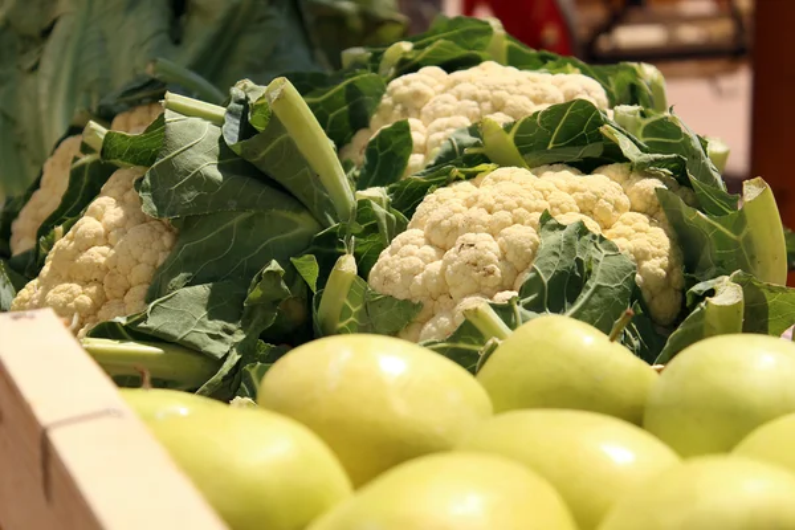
Measured end to end, the thick green stem at (312, 143) is approximately 83 mm.
Along the camera's viewing axis, the cauliflower at (506, 240) is 834 mm out.
The span of the green leaf at (561, 289) from edge to edge is 83 mm.
The span of the thick green stem at (312, 143) from edge to edge is 16 mm.
The longest side of the cauliflower at (506, 240) is approximately 168 mm.
